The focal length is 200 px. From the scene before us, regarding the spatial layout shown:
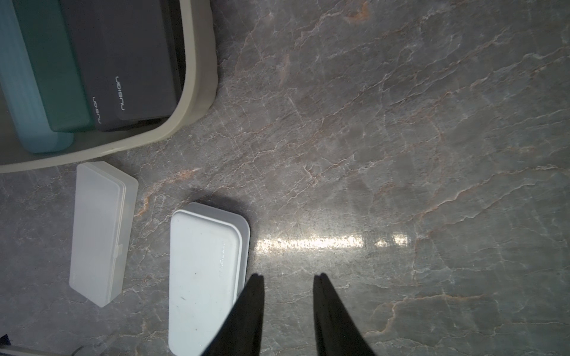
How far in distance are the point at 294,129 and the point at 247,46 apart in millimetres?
89

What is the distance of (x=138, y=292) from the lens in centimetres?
30.3

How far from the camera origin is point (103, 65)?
8.05 inches

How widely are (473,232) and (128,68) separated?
1.094ft

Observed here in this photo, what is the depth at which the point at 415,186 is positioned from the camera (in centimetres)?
18.6

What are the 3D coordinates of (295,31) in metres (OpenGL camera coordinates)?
(0.009, 0.122, -0.185)

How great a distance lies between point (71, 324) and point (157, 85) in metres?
0.469

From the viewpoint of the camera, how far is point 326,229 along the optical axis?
21.4 cm

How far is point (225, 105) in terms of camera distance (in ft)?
0.701

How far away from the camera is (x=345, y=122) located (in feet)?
0.621

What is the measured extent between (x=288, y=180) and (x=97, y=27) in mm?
237

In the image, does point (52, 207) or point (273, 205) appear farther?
point (52, 207)

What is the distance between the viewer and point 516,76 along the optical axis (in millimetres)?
155

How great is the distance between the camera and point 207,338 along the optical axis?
0.798ft

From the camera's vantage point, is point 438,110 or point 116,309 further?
point 116,309

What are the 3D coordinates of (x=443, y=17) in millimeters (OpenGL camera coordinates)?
(126, 115, -158)

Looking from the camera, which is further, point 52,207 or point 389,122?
point 52,207

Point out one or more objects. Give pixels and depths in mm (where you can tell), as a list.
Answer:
- teal case (21,93)
- green case (52,77): 219 mm
